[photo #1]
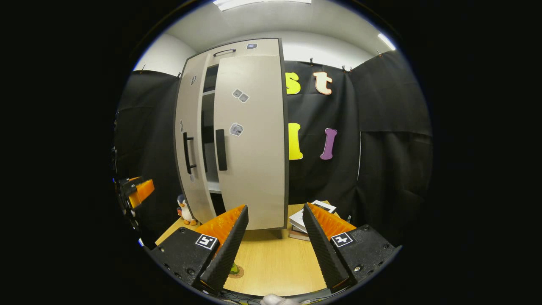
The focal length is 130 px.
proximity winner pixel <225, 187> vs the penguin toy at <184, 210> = Pixel <225, 187>.
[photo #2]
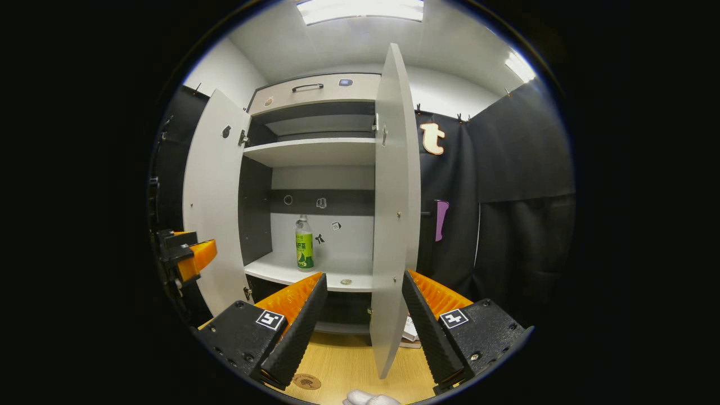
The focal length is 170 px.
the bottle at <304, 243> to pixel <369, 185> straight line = 34.0 cm.
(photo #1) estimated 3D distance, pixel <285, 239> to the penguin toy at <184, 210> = 64.7 cm.
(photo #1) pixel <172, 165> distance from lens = 84.8 cm.
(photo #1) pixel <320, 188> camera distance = 103.9 cm.
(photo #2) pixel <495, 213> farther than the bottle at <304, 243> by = 27.0 cm.
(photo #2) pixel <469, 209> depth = 93.7 cm.
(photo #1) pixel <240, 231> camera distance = 10.7 cm.
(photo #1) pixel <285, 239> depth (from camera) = 54.2 cm.
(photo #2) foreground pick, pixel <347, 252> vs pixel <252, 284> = Pixel <252, 284>.
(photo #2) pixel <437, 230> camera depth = 95.3 cm.
